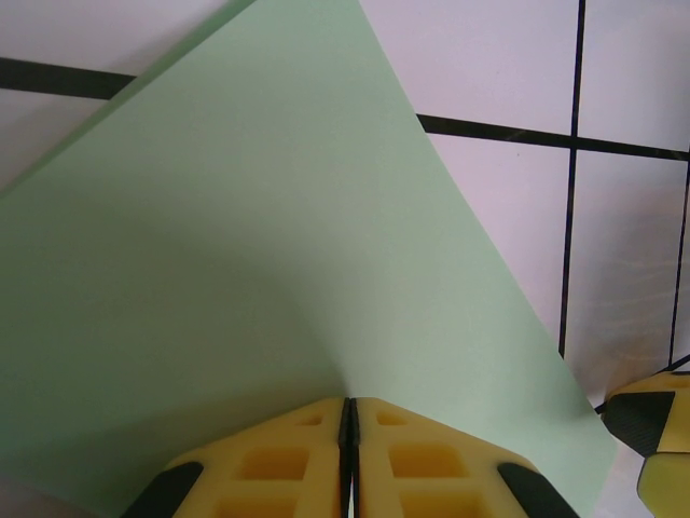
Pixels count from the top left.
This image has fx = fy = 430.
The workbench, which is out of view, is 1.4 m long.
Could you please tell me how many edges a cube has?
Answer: Twelve edges
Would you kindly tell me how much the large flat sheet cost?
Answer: I'm afraid the photo can't tell me what the sheet cost.
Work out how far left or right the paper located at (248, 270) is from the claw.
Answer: 0.018 meters left
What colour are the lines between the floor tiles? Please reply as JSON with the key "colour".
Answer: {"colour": "black"}
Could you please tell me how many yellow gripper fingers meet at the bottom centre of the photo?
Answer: Two yellow gripper fingers meet there.
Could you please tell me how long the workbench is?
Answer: 1.4 m
